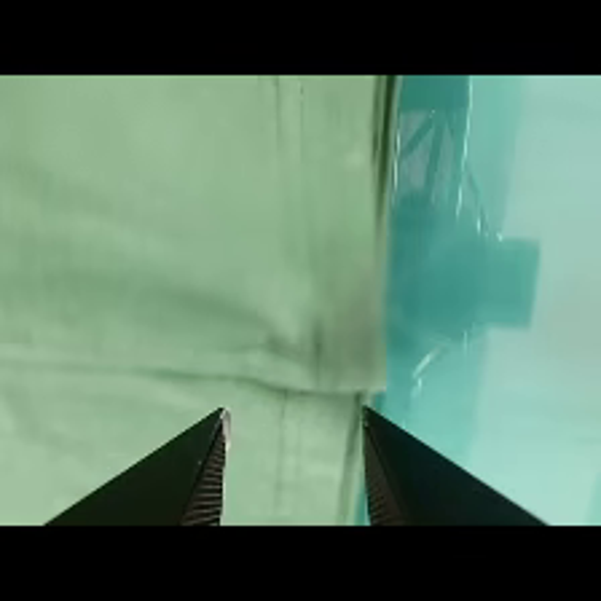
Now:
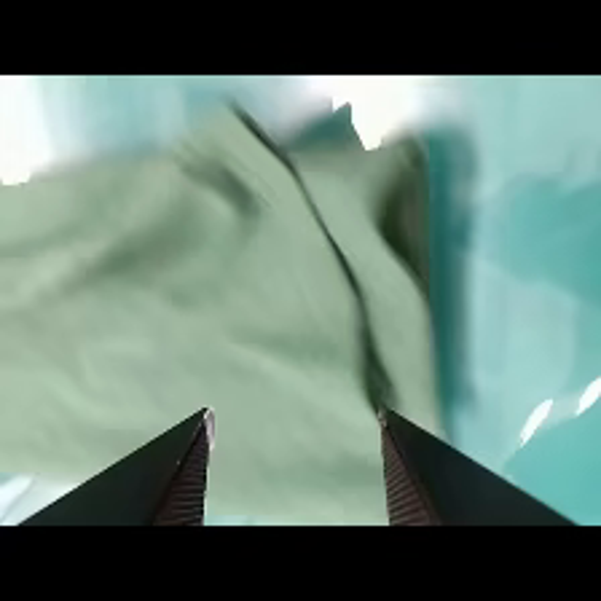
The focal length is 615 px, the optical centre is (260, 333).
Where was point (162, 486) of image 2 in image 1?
on the gripper
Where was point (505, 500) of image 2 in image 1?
on the gripper
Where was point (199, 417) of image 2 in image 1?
on the gripper
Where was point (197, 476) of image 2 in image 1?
on the gripper
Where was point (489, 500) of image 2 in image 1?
on the gripper
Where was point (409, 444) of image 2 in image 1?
on the gripper
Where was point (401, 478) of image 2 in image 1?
on the gripper
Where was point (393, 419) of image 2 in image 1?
on the gripper
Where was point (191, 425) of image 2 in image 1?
on the gripper
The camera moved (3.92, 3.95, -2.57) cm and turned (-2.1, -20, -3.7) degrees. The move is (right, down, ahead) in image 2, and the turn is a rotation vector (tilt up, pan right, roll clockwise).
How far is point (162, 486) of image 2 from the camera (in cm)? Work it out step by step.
In image 1: it moves with the camera, so can't triangulate
Depth by eye ≈ 12.4 cm
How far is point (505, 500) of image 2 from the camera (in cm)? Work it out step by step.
In image 1: it moves with the camera, so can't triangulate
Depth by eye ≈ 10.9 cm
